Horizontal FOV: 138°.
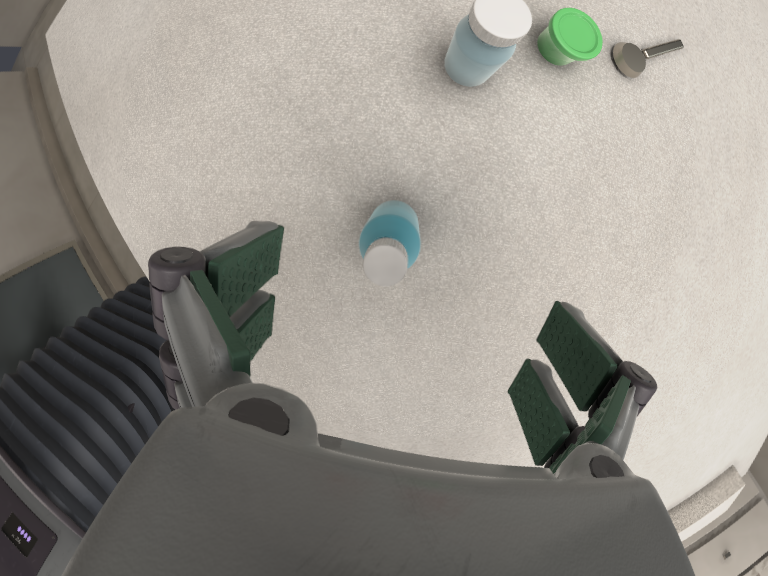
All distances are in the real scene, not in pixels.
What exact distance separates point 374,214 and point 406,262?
7.2 cm

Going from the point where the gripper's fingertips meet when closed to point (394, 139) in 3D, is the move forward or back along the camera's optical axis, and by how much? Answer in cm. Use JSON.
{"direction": "forward", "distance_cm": 13.3}

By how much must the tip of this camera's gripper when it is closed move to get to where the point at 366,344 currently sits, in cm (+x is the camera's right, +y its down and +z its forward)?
(-3.0, 4.9, 22.0)

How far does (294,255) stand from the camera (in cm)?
31.2

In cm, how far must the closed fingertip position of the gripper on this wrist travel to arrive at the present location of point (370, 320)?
21.0

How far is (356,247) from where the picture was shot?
304 mm

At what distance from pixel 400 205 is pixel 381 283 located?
98 millimetres

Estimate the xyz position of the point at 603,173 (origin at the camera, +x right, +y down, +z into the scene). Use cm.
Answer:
(21.8, -11.4, 25.1)

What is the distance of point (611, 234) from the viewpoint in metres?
0.275

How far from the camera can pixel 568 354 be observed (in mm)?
102

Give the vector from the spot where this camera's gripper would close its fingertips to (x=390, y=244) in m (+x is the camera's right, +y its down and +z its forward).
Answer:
(-0.007, -0.037, 0.052)

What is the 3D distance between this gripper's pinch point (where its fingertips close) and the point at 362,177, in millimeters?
189

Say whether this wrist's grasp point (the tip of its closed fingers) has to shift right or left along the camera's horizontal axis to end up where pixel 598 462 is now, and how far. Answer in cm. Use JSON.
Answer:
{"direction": "right", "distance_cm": 2.6}

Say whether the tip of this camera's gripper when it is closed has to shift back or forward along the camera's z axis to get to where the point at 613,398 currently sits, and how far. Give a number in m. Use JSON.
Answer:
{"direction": "back", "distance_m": 0.066}

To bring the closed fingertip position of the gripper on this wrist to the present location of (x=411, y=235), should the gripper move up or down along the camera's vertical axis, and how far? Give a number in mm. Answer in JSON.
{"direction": "up", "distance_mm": 48}

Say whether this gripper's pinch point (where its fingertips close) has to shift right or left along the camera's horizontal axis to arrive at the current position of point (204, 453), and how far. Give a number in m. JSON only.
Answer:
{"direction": "left", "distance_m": 0.030}

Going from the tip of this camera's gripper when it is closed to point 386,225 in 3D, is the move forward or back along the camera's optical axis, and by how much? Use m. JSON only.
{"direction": "forward", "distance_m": 0.078}

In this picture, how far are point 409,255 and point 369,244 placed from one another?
2.7cm

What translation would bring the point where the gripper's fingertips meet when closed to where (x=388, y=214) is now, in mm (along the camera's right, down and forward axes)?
(-8, -63, 87)

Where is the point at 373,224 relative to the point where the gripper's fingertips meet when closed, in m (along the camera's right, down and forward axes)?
(-0.018, -0.055, 0.083)
